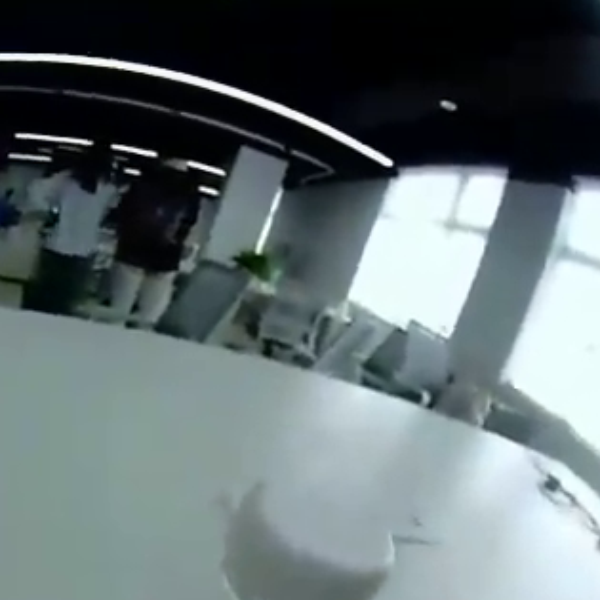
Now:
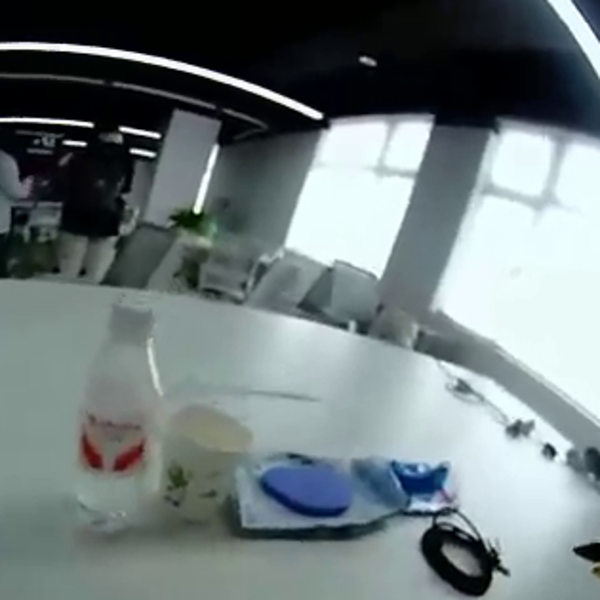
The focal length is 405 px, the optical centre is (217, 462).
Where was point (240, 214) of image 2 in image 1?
[303, 261]
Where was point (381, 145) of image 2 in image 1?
[453, 198]
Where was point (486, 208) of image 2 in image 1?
[561, 274]
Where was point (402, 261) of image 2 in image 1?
[472, 326]
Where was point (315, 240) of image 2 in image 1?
[379, 295]
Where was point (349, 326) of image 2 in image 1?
[422, 399]
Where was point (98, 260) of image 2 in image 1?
[153, 295]
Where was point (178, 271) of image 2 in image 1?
[236, 316]
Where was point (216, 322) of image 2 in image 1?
[304, 401]
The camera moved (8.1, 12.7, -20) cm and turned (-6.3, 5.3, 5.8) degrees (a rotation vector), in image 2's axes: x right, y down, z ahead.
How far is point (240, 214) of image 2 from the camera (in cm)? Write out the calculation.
Match in image 1: (303, 261)
Lens distortion: too large to triangulate
Depth by eye ≈ 493.2 cm
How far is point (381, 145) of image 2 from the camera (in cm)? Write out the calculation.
Match in image 1: (453, 198)
Lens distortion: too large to triangulate
Depth by eye ≈ 271.2 cm
